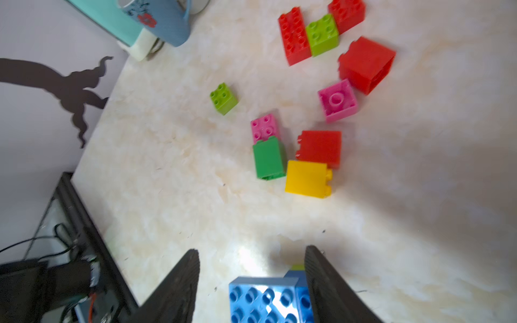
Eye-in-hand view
Q: For a two-finger grasp, how wide is the yellow brick located at (309, 175)?
A: 4.0 cm.
Q: Compute the depth of the red block located at (365, 63) in camera coordinates.
A: 18.0 cm.
Q: How far does the green brick located at (322, 29) lie from the point of view of this shot?
A: 22.1 cm.
